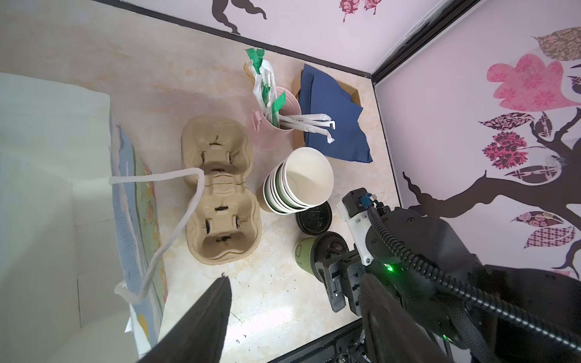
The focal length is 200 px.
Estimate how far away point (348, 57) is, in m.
0.751
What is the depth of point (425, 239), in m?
0.174
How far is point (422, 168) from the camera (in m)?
0.709
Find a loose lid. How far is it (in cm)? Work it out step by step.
Position in the image: (314, 218)
Endpoints: (298, 227), (332, 214)
Apparent size = √((332 − 298)² + (227 − 214)²) = 36 px
Actual size ≈ 9.2 cm
Depth = focal length × actual size ÷ apparent size = 200 × 9.2 ÷ 36 = 51.1 cm
